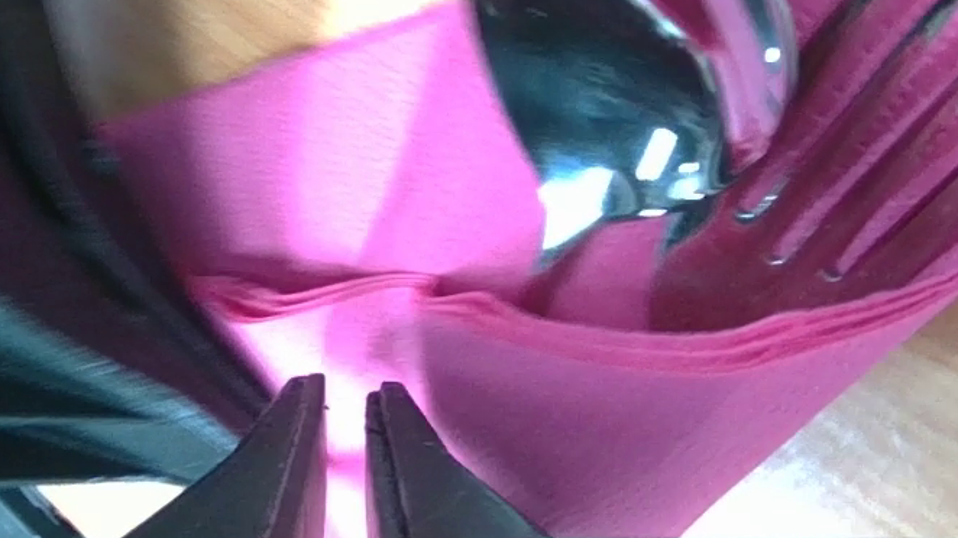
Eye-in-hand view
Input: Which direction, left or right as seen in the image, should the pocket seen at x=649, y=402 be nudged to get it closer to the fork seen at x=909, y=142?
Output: right
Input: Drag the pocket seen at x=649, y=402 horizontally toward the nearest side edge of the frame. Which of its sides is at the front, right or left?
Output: right
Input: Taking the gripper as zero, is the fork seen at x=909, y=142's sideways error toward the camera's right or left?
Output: right
